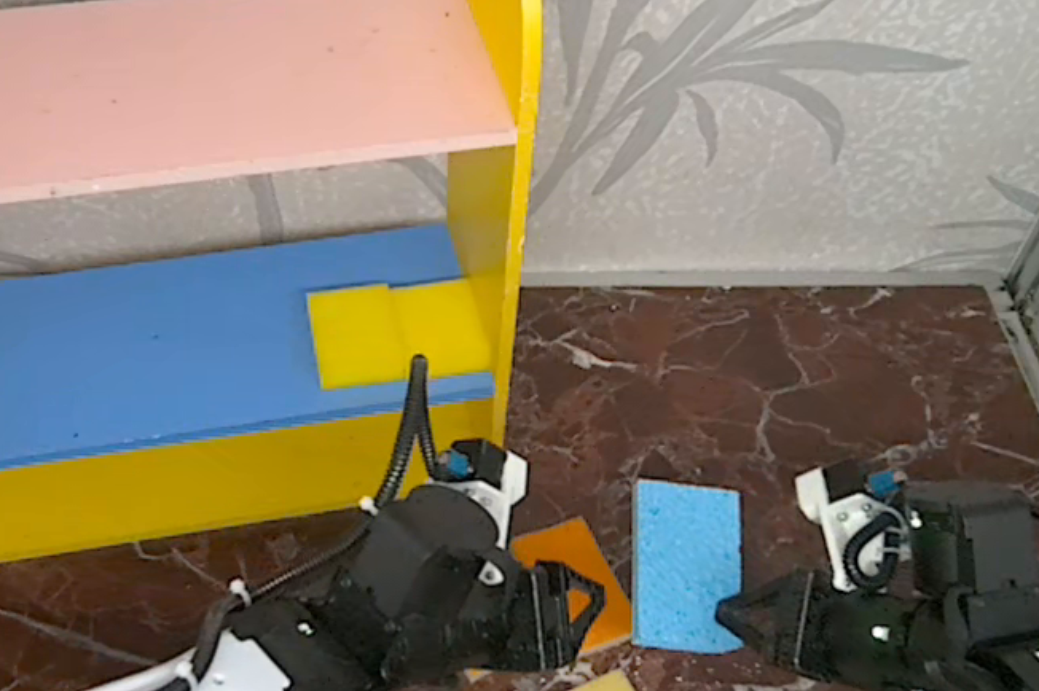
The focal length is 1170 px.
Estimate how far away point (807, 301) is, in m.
1.237
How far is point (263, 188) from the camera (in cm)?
119.4
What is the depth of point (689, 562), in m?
0.848
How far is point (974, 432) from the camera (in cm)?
111.7
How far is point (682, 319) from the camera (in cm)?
121.5
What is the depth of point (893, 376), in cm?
116.9
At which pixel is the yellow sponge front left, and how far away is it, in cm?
(359, 343), 96.3 cm
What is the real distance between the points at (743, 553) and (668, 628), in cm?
8.3
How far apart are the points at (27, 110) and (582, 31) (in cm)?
51.4
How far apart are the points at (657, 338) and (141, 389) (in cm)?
52.8
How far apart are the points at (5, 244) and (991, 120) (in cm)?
100.5
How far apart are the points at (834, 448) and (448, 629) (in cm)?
57.2
